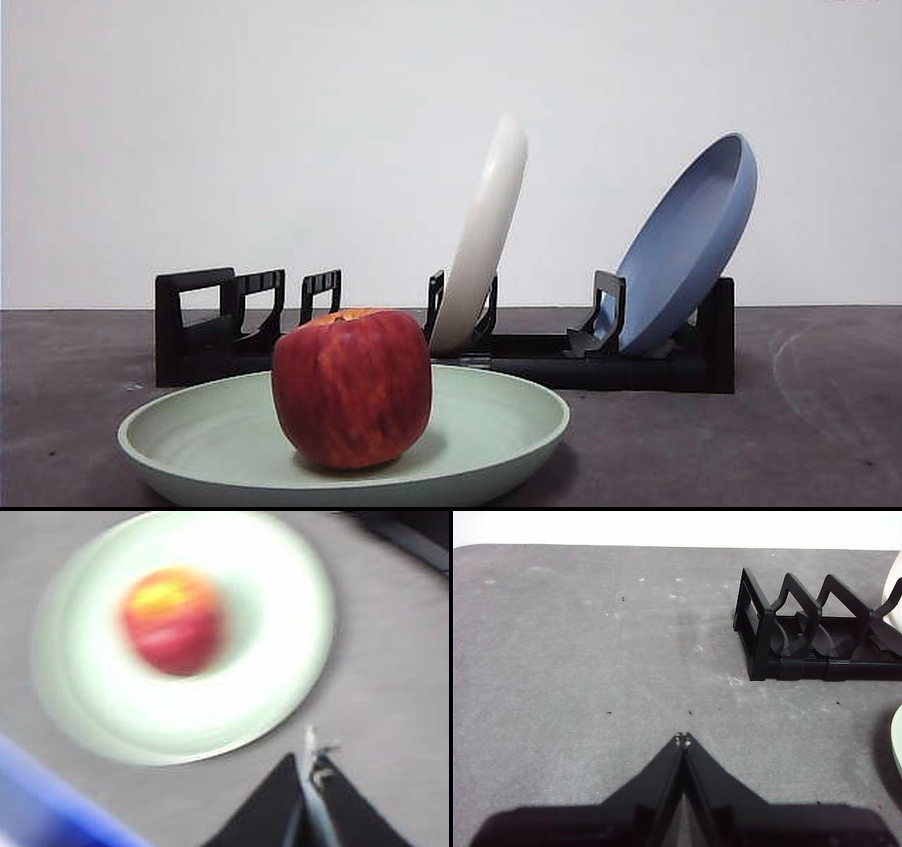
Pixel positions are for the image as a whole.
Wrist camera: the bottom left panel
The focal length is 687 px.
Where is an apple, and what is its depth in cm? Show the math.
Pixel: (174, 620)
Edges: (171, 568), (171, 675)
Apparent size = 675 - 568 = 107 px
Actual size: about 7.2 cm
Distance from the camera = focal length * actual size / apparent size = 687 * 7.2 / 107 = 46.2 cm
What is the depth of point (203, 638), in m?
0.451
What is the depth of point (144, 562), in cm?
52.6
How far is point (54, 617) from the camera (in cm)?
51.4
